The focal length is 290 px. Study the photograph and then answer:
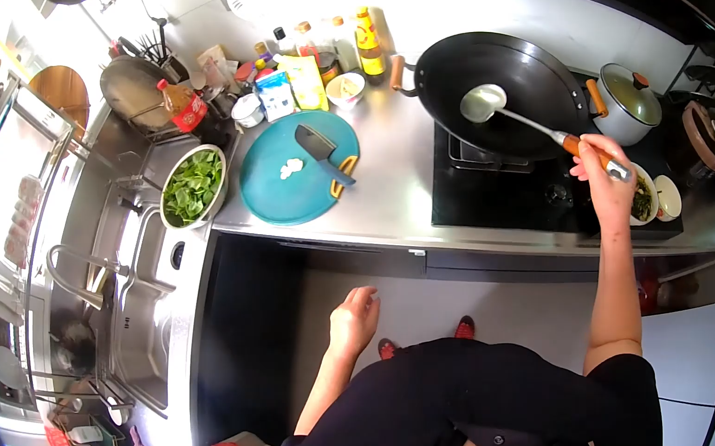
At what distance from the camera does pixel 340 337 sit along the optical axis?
434 mm

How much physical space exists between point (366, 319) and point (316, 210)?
0.334 metres

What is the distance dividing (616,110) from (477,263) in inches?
27.66

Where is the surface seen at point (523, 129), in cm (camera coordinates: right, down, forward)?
(40.1, -22.8, 58.0)

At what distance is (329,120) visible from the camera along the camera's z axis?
2.564 feet

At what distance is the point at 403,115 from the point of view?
2.619 feet

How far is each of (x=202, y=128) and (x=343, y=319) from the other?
2.410ft

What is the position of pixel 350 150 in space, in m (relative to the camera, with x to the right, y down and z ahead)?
(-0.020, -0.189, 0.730)

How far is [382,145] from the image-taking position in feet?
2.455

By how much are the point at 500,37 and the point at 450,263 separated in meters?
0.809

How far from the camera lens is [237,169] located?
803mm

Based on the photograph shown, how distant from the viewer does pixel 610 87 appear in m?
0.416

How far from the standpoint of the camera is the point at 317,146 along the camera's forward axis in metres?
0.744

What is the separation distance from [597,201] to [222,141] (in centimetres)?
97.4

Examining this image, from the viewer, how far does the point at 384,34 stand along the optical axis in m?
0.683

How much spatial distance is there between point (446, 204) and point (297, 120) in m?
0.503

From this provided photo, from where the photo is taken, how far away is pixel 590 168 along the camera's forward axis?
244 mm

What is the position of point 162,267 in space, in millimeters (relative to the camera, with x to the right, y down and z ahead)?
(-779, 180, 931)
